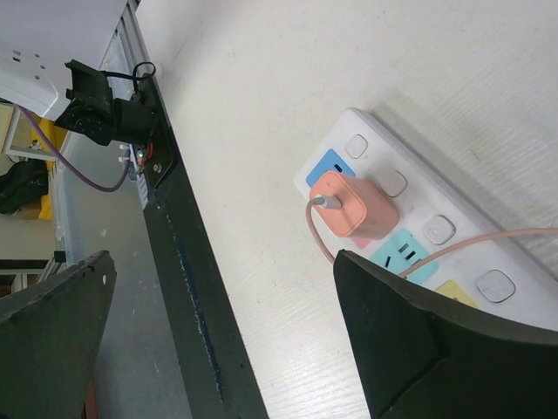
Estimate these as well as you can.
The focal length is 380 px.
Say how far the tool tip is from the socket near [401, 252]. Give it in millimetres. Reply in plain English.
About 142 mm from the socket near [401, 252].

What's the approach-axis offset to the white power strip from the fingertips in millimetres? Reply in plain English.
17 mm forward.

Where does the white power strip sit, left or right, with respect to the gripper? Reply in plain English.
Pretty sure it's right.

